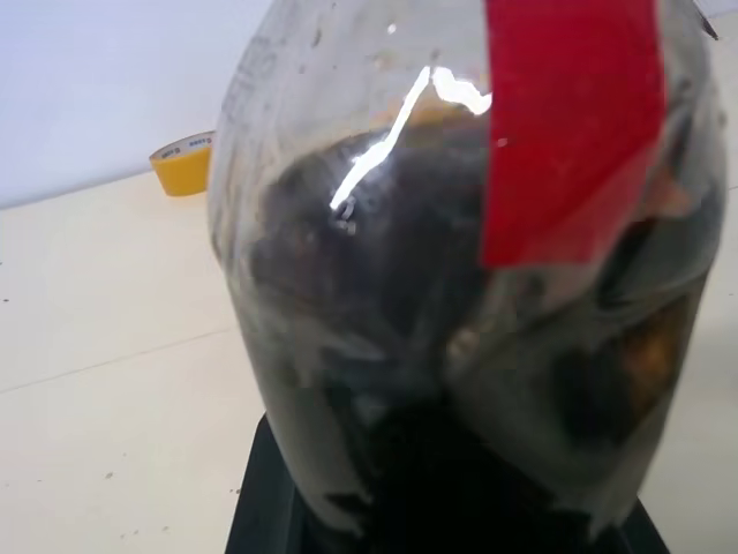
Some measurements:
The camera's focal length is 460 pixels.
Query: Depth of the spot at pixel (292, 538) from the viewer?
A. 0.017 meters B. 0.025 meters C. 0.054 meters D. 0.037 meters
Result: C
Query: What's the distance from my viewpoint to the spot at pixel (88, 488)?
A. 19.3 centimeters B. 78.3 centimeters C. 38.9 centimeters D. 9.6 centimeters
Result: A
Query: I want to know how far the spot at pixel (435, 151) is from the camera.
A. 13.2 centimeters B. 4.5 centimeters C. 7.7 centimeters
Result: A
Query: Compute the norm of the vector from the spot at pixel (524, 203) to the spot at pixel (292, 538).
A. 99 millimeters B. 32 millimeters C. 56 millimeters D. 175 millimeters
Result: A
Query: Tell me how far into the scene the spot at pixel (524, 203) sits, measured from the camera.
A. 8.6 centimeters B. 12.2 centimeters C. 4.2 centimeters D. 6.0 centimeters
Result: B
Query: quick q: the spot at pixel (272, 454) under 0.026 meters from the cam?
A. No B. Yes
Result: A
